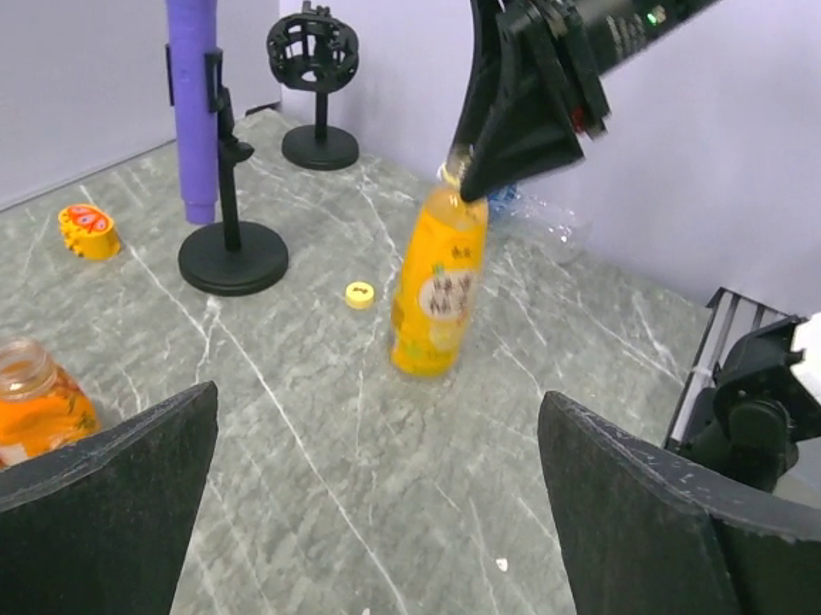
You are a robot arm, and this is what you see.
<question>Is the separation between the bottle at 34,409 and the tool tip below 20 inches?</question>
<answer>Yes.</answer>
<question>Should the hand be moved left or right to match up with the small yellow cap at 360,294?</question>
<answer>Left.</answer>
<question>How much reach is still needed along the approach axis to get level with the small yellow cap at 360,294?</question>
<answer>320 millimeters.</answer>
